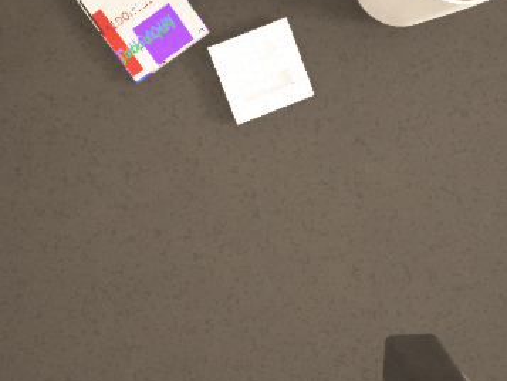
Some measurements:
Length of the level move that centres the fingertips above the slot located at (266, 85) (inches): 3
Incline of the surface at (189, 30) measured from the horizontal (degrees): 1
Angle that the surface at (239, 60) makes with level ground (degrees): 0
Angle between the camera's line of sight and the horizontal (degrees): 79
